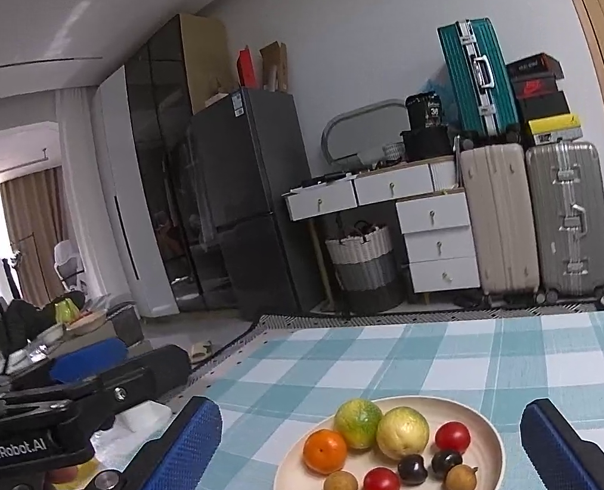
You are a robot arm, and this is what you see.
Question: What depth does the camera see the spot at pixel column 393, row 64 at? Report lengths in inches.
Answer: 80.5 inches

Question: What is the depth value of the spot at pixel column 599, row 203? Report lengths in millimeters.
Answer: 1277 millimeters

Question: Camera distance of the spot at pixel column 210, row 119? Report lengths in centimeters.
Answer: 232.6 centimeters

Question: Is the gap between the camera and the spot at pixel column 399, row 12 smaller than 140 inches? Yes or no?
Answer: yes

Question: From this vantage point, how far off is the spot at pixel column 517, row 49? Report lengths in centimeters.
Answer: 166.4 centimeters

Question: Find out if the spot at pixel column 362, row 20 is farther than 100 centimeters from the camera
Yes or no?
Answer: yes

